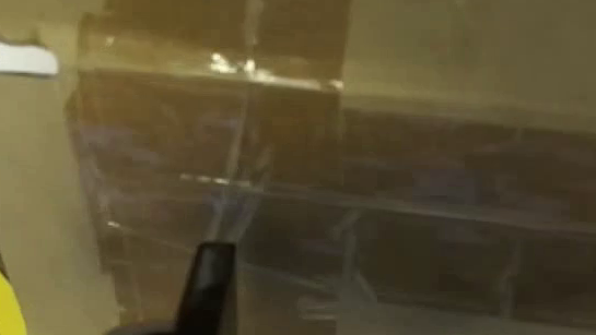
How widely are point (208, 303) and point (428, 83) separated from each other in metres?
0.052

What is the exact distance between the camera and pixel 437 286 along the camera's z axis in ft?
0.535

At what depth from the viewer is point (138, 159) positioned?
153 mm

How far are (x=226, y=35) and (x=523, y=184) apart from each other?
0.194ft

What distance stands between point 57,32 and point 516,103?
0.261ft

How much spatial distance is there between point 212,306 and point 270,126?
3.4 cm

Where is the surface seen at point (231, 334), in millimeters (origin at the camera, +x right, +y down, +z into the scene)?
(-12, 30, 142)

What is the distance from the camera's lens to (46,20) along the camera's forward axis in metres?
0.141

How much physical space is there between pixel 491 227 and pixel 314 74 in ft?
0.150

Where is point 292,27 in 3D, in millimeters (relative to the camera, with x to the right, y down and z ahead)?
(-1, -25, 141)

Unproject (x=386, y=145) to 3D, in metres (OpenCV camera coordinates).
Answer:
(0.016, -0.004, 0.143)

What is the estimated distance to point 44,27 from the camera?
14.0 centimetres

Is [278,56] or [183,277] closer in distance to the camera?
[278,56]

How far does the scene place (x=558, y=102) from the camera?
0.437 feet

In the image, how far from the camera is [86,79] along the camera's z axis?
143mm

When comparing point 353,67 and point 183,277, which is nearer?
point 353,67

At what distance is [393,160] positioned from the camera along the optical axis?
0.476 ft

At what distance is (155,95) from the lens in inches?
5.64

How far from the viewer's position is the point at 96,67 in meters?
0.141
